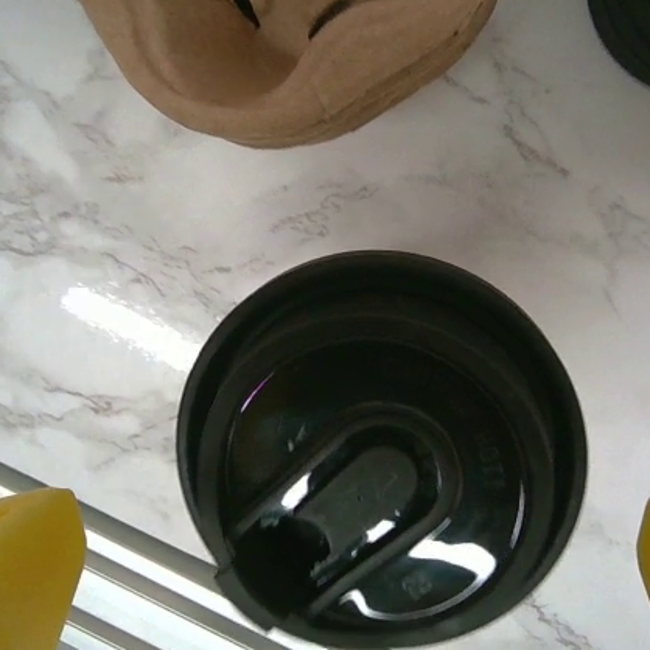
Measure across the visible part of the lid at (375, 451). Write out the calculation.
Real size ~ 8.1 cm
Endpoints: (196, 522), (567, 377)
Apparent size = sqrt((567 - 196)**2 + (522 - 377)**2) = 398 px
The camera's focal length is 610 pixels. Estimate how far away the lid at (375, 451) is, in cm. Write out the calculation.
Distance = focal length * real size / apparent size = 610 * 8.1 / 398 = 12.4 cm
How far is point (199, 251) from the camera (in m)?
0.244
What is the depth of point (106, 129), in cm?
24.1
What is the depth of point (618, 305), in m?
0.228
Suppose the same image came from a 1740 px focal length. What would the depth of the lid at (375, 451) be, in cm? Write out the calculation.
Distance = focal length * real size / apparent size = 1740 * 8.1 / 398 = 35.4 cm
